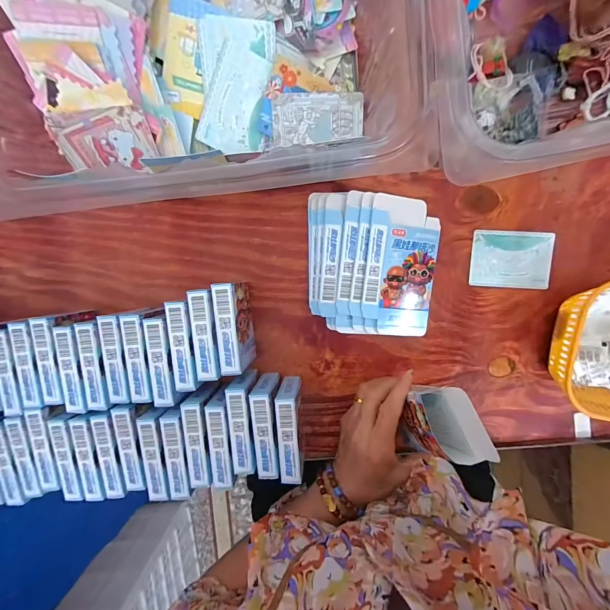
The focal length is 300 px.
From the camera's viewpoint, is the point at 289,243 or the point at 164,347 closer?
the point at 164,347

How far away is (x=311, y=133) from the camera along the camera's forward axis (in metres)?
0.293

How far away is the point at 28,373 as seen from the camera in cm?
31.7

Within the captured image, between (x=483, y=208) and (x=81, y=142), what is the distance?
15.96 inches

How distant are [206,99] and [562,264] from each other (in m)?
0.406

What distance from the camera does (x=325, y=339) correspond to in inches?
14.15

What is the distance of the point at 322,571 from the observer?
223mm

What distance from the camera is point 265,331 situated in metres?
0.371

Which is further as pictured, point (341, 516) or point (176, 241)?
point (176, 241)

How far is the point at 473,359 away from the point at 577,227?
0.181m

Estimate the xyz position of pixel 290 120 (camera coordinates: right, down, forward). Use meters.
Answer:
(-0.014, -0.173, 0.285)

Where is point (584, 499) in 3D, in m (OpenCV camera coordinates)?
(0.350, 0.244, 0.379)

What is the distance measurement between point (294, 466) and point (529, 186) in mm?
387

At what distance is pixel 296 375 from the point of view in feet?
1.206

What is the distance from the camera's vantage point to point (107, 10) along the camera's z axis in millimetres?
229

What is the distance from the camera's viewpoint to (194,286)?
373 mm

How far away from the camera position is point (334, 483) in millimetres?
335

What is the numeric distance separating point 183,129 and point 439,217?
0.908ft

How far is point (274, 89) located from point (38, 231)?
0.325m

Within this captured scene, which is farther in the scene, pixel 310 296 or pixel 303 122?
pixel 310 296

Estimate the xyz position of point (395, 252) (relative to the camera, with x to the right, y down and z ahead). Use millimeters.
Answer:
(97, -57, 327)
